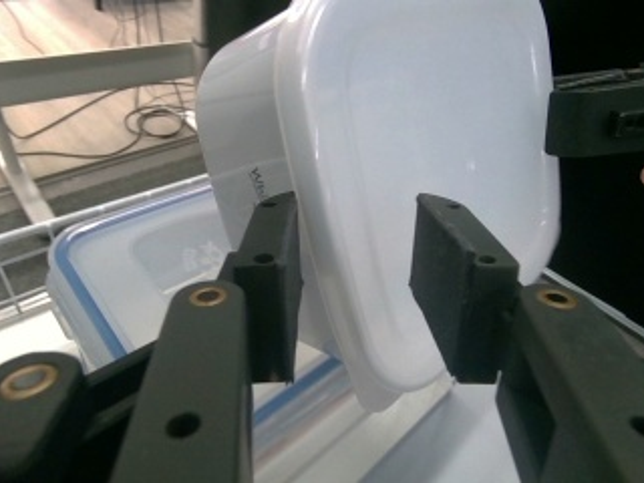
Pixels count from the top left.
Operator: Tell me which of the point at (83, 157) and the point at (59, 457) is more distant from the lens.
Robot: the point at (83, 157)
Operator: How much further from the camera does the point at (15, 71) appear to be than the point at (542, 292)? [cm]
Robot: about 126.2 centimeters
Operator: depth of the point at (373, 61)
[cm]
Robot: about 12.7 centimeters
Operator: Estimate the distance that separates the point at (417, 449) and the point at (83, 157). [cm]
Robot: about 168.7 centimeters
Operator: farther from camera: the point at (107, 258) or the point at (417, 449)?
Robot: the point at (417, 449)
